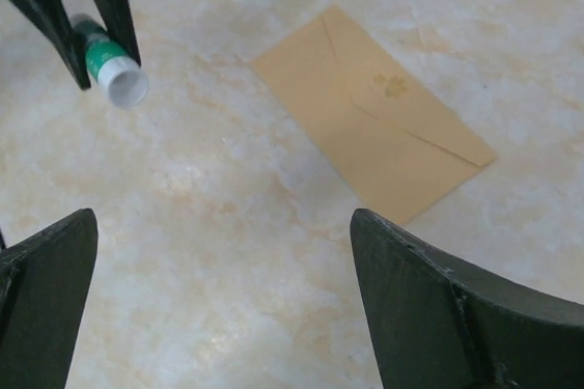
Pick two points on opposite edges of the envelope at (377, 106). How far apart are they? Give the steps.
True size ≈ 11.0 cm
Opposite edges: (323, 152), (413, 77)
Size in the image = sqrt((413 - 323)^2 + (152 - 77)^2) = 117 px
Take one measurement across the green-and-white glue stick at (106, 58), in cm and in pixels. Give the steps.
True size ≈ 1.8 cm
Opposite edges: (89, 72), (121, 47)
Size in the image = sqrt((121 - 89)^2 + (72 - 47)^2) = 41 px
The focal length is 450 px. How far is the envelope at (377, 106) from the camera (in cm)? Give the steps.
Distance from the camera = focal length * true size / size in the image = 450 * 11.0 / 117 = 42.3 cm
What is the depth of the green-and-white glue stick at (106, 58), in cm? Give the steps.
Distance from the camera = focal length * true size / size in the image = 450 * 1.8 / 41 = 19.8 cm
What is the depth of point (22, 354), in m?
0.093
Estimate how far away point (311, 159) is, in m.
0.410
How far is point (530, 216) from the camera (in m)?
0.348
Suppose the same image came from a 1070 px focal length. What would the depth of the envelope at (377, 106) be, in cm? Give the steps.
Distance from the camera = focal length * true size / size in the image = 1070 * 11.0 / 117 = 100.6 cm
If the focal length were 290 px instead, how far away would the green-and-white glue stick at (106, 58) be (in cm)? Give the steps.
Distance from the camera = focal length * true size / size in the image = 290 * 1.8 / 41 = 12.7 cm
